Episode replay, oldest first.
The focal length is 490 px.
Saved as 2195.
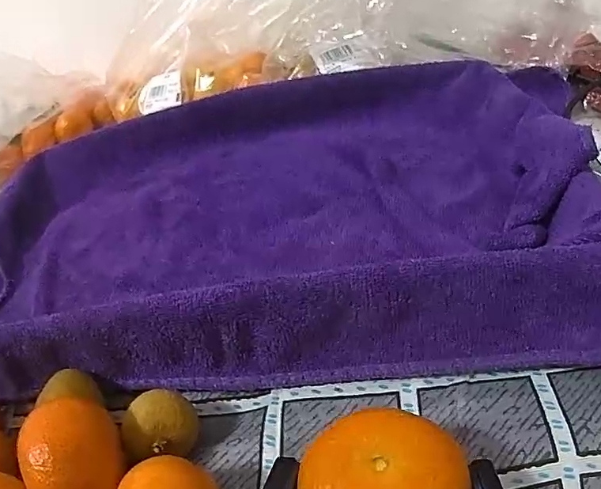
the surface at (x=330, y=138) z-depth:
29.1 centimetres
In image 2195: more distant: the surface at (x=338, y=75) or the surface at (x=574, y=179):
the surface at (x=338, y=75)
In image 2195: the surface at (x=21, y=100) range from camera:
39.7 centimetres
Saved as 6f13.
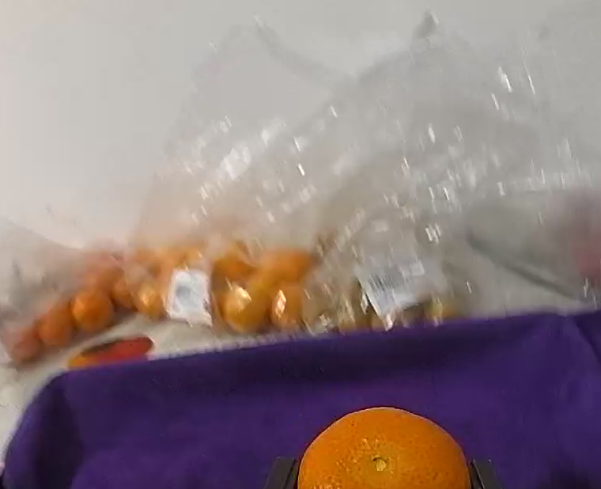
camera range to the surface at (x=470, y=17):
33.1 centimetres
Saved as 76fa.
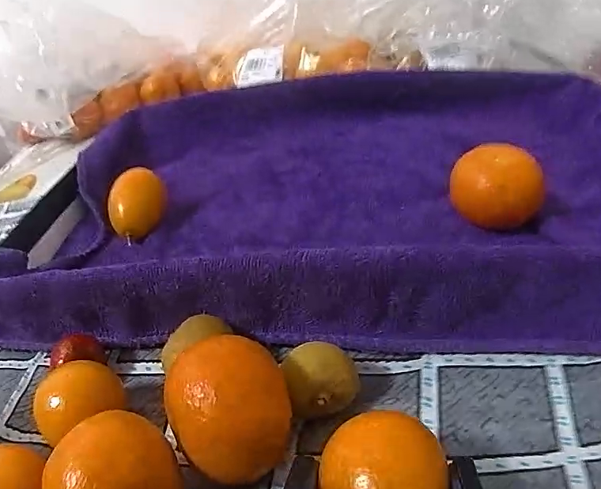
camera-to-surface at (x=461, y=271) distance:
14.0 centimetres
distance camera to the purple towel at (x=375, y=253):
14.6 centimetres
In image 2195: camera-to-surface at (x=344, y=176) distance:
24.6 centimetres
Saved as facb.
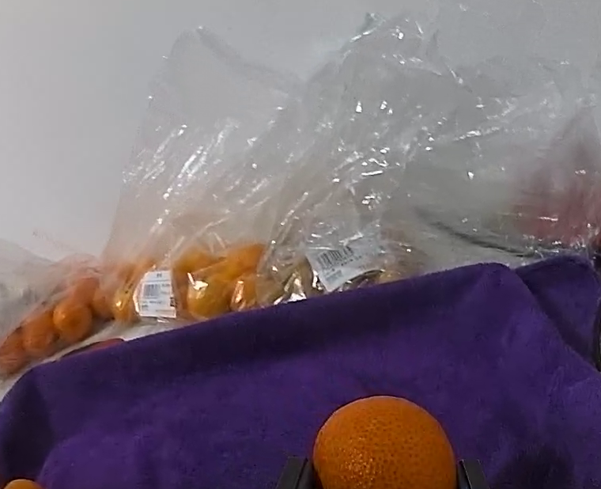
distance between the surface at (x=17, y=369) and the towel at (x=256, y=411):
30.5 centimetres
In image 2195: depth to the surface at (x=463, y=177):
22.6 centimetres
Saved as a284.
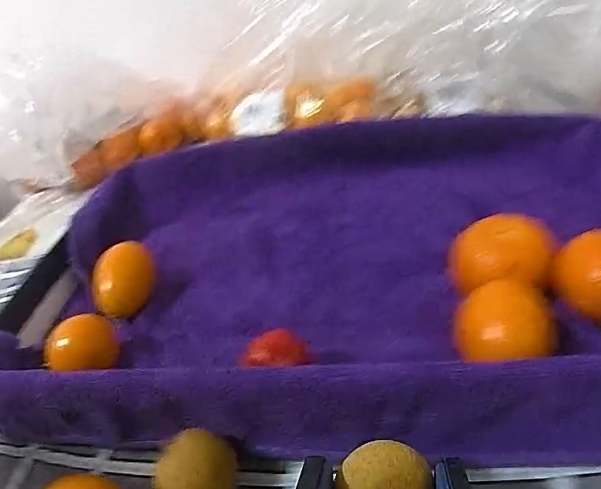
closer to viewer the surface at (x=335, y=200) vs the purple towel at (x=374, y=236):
the purple towel at (x=374, y=236)
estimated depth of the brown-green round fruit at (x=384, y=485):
9.9 centimetres
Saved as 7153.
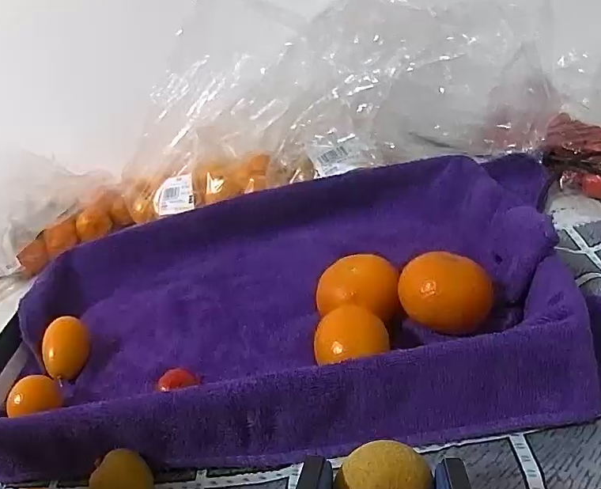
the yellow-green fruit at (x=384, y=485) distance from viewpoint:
10.0 centimetres
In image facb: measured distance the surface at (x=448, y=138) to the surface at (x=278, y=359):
15.6 centimetres
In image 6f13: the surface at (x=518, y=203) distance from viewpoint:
24.3 centimetres
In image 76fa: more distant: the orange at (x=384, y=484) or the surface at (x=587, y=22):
the surface at (x=587, y=22)
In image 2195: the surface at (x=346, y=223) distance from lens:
21.2 centimetres
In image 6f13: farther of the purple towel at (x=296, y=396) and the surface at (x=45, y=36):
the surface at (x=45, y=36)
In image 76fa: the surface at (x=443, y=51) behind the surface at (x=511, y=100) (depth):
5.1 centimetres
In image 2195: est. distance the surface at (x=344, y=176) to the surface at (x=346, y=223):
4.3 centimetres
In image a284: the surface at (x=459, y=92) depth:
32.1 centimetres
